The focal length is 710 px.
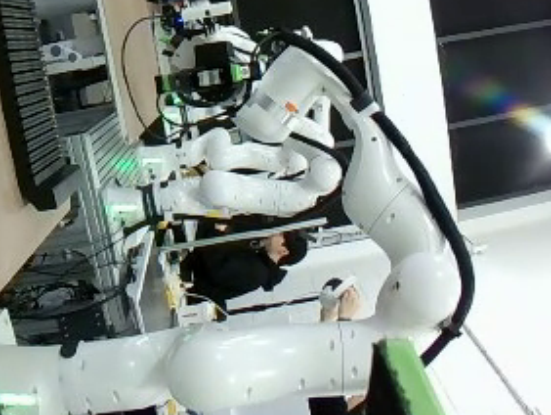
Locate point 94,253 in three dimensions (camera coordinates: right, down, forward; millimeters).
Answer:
(-523, 139, 2010)

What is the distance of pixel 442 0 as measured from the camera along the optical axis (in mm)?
5533

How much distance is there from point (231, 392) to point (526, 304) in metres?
4.212

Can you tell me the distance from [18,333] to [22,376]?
52.47 inches

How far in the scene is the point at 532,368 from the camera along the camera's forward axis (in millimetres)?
4050

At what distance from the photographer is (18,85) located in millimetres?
905

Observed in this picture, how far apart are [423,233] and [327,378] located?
238mm

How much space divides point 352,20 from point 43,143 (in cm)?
491.4

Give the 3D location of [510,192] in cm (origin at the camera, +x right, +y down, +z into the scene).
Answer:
(210.8, -9.9, 609.4)

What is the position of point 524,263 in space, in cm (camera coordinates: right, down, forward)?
(192.1, 45.1, 522.2)

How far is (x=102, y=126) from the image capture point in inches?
84.96

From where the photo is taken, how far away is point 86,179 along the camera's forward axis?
1.946 metres

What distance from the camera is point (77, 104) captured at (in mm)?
3004

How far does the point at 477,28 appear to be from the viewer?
5628 mm

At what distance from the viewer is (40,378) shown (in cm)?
96.9

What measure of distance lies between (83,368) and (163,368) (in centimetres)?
11.6

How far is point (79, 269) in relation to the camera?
2296 millimetres
